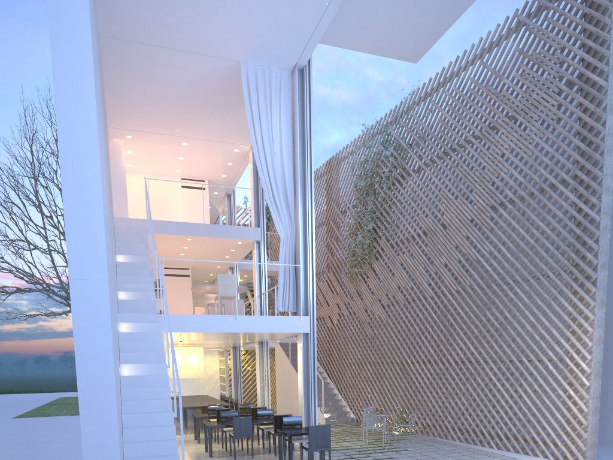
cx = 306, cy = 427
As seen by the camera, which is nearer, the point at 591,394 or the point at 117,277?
the point at 591,394

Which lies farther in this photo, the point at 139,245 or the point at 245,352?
the point at 245,352

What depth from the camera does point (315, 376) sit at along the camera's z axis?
5.10m

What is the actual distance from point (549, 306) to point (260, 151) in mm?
3099

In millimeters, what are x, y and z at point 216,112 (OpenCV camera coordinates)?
(-1014, -3547, 5545)

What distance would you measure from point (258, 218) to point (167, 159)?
5.06 ft

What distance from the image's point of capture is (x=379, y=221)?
681 cm

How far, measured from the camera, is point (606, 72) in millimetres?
3905

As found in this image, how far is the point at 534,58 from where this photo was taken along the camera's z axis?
4.40m

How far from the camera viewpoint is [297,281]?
5013 mm

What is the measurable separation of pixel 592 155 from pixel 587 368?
67.4 inches

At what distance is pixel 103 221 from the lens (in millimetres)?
2599

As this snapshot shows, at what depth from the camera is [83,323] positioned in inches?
103

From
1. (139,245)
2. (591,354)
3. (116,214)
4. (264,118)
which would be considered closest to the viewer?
(591,354)

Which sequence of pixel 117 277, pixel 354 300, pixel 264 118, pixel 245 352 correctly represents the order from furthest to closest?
pixel 245 352
pixel 354 300
pixel 117 277
pixel 264 118

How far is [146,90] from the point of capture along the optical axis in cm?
506

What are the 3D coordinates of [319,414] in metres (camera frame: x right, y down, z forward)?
(0.20, -0.20, 7.51)

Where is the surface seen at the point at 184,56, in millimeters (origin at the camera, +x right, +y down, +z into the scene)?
(-1122, -3408, 4513)

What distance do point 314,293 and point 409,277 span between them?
1.82m

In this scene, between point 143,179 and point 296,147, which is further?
point 143,179

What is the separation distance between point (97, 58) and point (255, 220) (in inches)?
135

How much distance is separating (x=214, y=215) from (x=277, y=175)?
198 inches

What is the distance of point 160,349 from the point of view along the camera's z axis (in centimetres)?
424
